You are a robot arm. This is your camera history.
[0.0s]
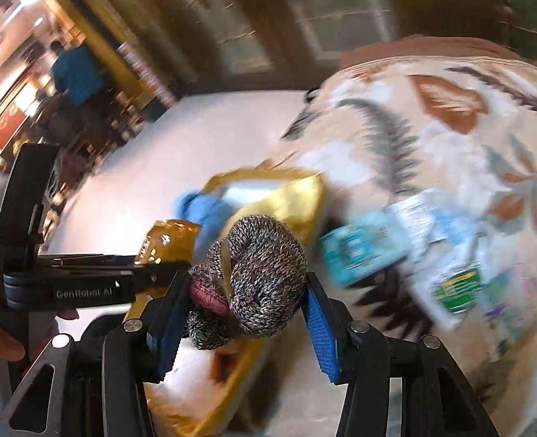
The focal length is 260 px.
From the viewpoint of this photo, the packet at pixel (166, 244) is 20.4 cm away.
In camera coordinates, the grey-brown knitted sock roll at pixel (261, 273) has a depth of 10.7 cm.
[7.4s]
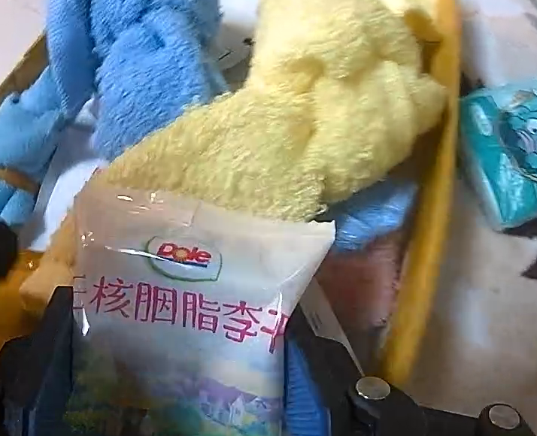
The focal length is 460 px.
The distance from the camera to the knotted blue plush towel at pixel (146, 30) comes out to 15.4 cm.
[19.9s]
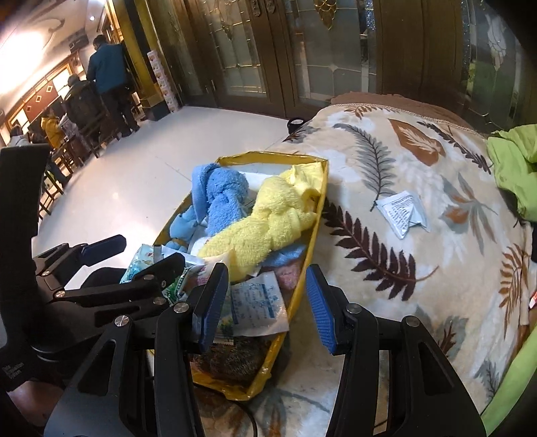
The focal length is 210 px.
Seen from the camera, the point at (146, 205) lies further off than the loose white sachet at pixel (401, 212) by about 82.2 cm.
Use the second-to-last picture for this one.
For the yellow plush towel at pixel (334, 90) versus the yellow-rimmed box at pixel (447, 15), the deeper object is the yellow-rimmed box.
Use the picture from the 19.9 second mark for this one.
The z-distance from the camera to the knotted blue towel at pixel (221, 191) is 24.7 cm.
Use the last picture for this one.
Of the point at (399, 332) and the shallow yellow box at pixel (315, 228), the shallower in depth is the point at (399, 332).
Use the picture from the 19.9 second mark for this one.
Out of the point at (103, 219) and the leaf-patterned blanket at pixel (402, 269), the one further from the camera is the point at (103, 219).
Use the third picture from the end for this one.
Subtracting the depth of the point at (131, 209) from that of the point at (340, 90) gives -103.7 cm.
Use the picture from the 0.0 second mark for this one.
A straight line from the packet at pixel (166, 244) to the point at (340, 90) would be 38.4 cm long.
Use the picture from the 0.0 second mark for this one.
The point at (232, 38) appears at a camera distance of 127.9 cm.
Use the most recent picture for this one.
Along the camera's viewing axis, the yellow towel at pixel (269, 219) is 19.4 cm out.
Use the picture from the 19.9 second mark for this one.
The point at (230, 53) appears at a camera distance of 119.8 cm.
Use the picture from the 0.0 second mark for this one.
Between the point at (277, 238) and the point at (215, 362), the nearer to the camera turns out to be the point at (277, 238).
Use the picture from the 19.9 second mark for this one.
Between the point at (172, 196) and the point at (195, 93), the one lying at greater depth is the point at (195, 93).
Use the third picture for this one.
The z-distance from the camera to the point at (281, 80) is 114.3 cm.
